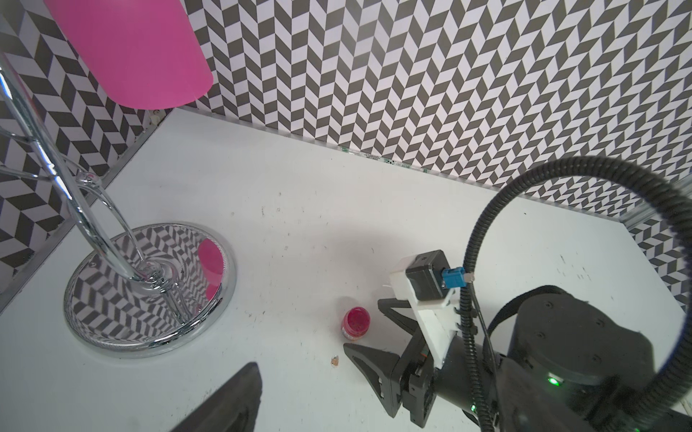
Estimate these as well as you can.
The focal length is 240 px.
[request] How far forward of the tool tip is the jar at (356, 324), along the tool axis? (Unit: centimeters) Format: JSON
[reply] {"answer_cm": 17.0}
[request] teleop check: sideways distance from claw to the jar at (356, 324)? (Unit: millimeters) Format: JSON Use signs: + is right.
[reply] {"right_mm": -13}
